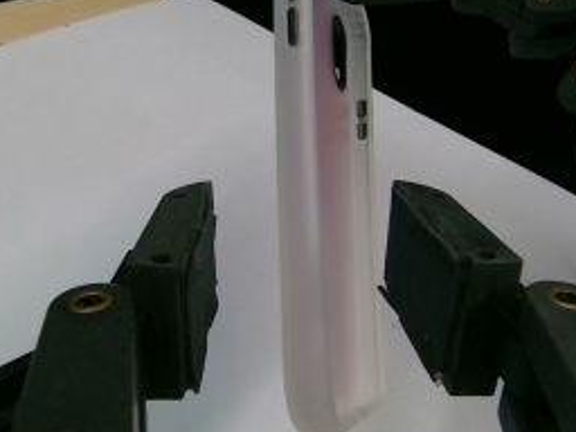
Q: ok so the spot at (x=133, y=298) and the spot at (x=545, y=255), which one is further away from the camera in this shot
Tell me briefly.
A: The spot at (x=545, y=255), I'd say.
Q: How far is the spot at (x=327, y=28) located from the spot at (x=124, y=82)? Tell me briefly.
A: I get 292 mm.
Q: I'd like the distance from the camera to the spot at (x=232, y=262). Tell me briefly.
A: Roughly 309 mm from the viewpoint.
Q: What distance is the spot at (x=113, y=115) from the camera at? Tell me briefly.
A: The camera is 374 mm from the spot at (x=113, y=115).
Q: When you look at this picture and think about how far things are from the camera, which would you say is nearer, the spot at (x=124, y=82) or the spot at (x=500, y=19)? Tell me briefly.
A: the spot at (x=500, y=19)
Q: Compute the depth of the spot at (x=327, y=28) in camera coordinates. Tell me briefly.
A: Close to 164 mm.
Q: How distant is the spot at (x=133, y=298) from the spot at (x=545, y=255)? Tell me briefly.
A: roughly 411 mm
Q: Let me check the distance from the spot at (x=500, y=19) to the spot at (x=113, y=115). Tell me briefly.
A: Looks like 298 mm.
